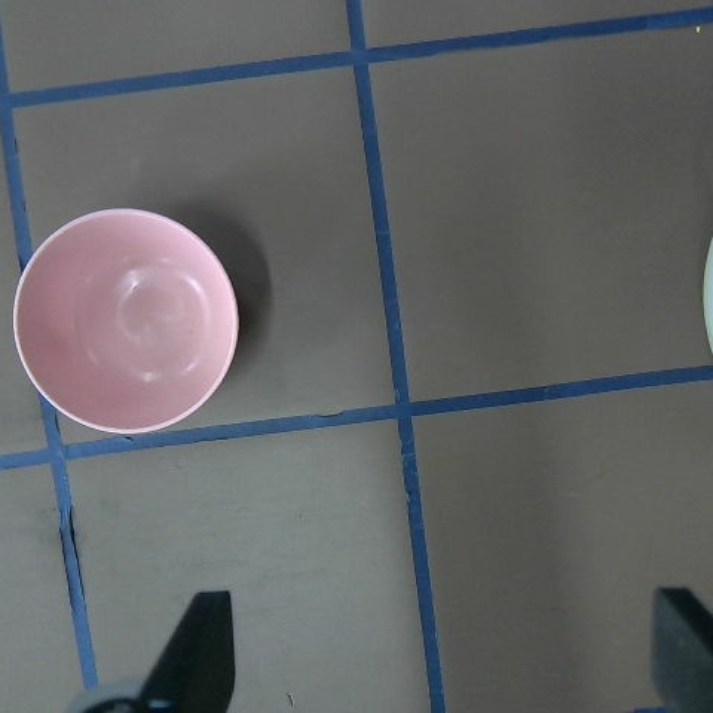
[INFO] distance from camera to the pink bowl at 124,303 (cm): 45.9
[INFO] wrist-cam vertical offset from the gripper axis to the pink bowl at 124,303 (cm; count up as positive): 6.2
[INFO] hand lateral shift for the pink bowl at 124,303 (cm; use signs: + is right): -18.6
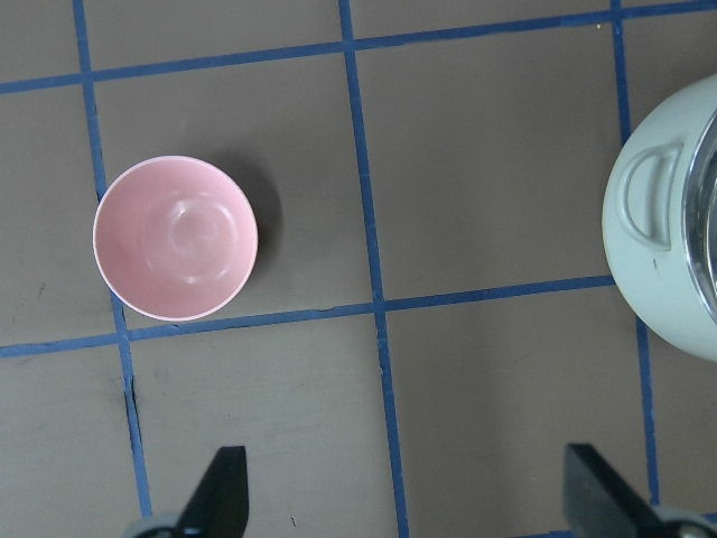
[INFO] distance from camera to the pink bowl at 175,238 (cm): 47.0
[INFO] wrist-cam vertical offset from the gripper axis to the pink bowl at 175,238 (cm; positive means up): 5.4
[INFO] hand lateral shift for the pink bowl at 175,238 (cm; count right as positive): -18.1
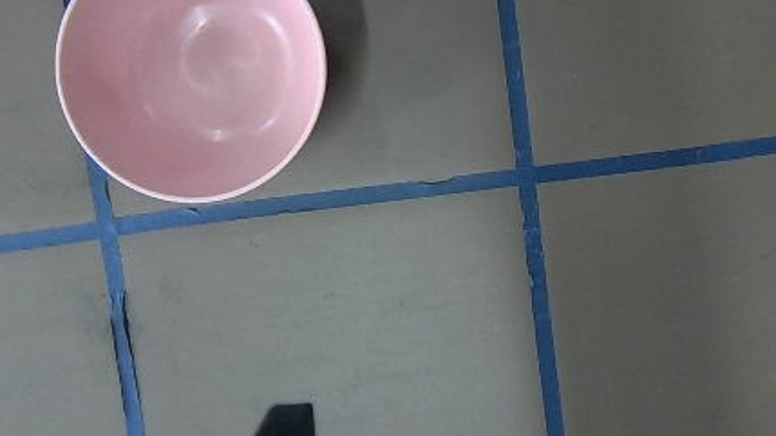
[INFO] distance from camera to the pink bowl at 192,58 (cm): 46.1
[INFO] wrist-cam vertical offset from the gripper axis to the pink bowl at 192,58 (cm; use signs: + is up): 5.9
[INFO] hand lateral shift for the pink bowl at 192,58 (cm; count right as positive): -18.2
